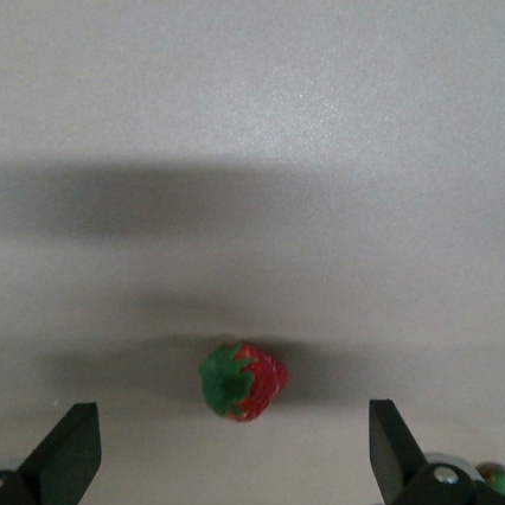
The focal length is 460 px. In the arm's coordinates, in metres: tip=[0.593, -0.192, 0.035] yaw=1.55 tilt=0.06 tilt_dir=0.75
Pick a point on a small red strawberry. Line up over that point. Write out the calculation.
Small red strawberry: pixel (241, 376)
Spot straight below the gripper: (236, 376)
Error right in the picture ≈ 0.002 m
Error up in the picture ≈ -0.001 m
Picture right, in the arm's axes = (cos(yaw), sin(yaw)) = (cos(1.55), sin(1.55)) = (0.021, 1.000)
Picture up, in the arm's axes = (-sin(yaw), cos(yaw)) = (-1.000, 0.021)
Move = error right * picture right + error up * picture up = 0.002 * (0.021, 1.000) + (-0.001) * (-1.000, 0.021) = (0.001, 0.002) m
New position = tip + move = (0.593, -0.192) + (0.001, 0.002) = (0.594, -0.190) m
Length of the move = sqrt(0.001^2 + 0.002^2) = 0.002 m
Lined up already (within 0.02 m)? 0.002 < 0.02, so yes
